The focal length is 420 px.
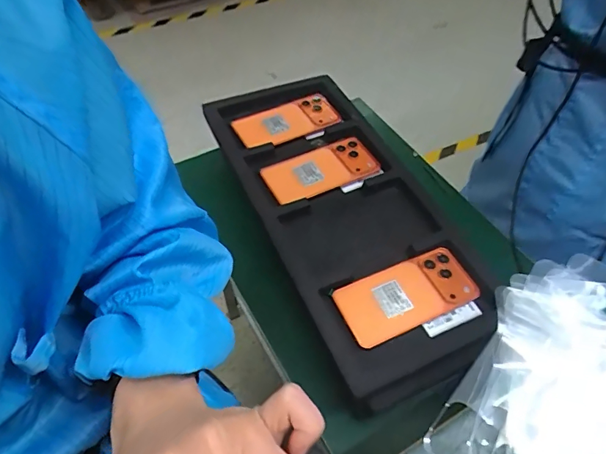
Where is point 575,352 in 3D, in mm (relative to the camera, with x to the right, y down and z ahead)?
(180, 83, 281)

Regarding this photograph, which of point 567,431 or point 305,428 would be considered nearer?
point 305,428

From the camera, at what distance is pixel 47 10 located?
180mm

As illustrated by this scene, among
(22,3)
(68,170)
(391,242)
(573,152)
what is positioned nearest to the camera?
(22,3)

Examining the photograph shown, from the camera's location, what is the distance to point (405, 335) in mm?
471

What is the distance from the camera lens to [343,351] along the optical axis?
0.442m

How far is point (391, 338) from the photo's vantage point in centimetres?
46.1

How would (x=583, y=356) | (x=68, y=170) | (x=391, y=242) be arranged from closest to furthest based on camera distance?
(x=68, y=170), (x=583, y=356), (x=391, y=242)

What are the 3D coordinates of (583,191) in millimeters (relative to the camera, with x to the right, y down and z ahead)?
(376, -48, 571)

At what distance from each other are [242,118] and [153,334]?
44.9cm

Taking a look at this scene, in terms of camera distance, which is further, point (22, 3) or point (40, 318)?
point (40, 318)

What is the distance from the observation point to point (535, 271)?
312 millimetres

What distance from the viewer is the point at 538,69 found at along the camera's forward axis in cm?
61.0

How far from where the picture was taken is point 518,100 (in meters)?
0.717

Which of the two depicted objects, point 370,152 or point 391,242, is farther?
point 370,152

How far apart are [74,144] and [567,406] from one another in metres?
0.315

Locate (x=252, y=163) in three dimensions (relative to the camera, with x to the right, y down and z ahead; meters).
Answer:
(-0.070, -0.088, 0.589)

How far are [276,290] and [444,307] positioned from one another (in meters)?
0.219

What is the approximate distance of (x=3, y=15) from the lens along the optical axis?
16.5 cm

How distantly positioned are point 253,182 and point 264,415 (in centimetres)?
39.9

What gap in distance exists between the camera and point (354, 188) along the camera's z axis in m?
0.588

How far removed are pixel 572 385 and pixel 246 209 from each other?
1.339 feet

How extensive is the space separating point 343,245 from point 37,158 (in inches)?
14.34
